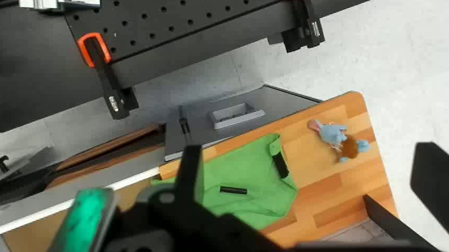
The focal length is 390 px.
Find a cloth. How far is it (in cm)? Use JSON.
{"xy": [243, 169], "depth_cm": 68.5}
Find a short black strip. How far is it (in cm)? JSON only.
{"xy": [278, 157], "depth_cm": 66.6}
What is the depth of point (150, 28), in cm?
50.6
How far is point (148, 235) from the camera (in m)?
0.110
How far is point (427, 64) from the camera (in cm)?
133.9
